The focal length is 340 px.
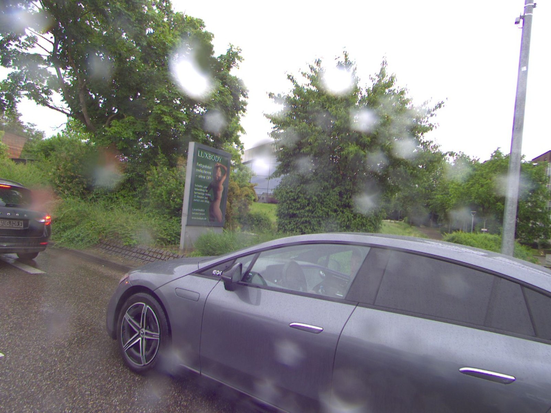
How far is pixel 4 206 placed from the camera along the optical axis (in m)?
5.69

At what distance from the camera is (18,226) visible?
5810mm

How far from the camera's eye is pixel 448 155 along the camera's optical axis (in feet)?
23.4

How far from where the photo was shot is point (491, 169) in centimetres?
3900

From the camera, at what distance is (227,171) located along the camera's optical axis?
30.4ft

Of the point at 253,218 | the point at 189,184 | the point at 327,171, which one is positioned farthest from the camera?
the point at 253,218

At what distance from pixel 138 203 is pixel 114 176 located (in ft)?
3.53

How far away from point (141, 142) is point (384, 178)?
24.5 ft

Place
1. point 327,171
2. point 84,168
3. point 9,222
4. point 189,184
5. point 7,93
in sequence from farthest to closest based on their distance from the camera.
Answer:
1. point 7,93
2. point 84,168
3. point 189,184
4. point 327,171
5. point 9,222

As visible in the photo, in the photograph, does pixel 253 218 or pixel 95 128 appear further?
pixel 253 218

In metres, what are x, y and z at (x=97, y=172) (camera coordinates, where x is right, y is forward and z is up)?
(-5.77, 11.05, 1.07)

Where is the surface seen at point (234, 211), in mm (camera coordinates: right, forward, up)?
(-1216, 10074, -149)

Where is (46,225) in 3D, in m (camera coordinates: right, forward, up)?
(-4.18, 6.22, -0.34)

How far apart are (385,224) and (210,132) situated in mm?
8164

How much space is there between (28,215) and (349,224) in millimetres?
5991

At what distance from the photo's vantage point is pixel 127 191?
35.5 feet

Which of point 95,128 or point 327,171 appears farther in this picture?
point 95,128

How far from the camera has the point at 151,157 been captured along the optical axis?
11049 millimetres

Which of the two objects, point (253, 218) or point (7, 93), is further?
point (253, 218)

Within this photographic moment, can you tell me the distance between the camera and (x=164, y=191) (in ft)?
32.0

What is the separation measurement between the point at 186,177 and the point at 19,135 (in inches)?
2820

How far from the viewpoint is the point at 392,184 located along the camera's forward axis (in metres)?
7.62

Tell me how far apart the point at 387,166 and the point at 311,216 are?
2045 millimetres
